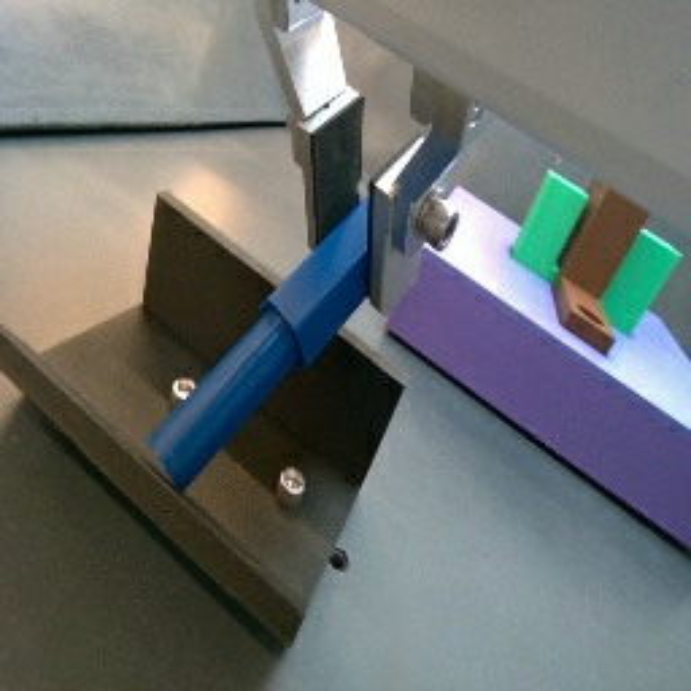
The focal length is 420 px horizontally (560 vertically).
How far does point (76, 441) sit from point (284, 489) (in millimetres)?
69

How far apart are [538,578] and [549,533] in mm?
32

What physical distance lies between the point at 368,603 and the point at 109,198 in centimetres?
23.5

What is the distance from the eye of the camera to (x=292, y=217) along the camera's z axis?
363mm

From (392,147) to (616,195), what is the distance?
305mm

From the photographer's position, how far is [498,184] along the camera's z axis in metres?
0.521

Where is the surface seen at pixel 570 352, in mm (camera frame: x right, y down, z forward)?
(139, 3, 250)

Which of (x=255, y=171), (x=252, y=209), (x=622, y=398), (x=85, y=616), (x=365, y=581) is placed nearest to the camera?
(x=85, y=616)

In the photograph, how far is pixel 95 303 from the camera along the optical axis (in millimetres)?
195

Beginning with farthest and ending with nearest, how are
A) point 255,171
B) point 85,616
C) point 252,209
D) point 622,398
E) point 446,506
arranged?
point 255,171 > point 252,209 > point 622,398 > point 446,506 > point 85,616

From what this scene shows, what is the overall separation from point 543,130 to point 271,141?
1.526ft

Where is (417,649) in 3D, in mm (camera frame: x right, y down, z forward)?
(28, 80, 147)

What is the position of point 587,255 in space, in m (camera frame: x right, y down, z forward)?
(0.183, -0.050, 0.307)

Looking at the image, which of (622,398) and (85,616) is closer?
(85,616)

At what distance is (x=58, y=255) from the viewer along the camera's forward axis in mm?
207

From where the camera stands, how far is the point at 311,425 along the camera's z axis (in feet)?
0.578

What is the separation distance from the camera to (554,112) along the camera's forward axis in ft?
0.198

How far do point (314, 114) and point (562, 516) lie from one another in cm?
21.1

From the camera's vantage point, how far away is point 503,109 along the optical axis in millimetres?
66

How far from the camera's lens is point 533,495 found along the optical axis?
0.774 feet

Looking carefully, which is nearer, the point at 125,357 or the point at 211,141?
the point at 125,357

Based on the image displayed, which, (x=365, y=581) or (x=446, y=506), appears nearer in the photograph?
(x=365, y=581)

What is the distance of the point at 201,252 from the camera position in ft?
0.576
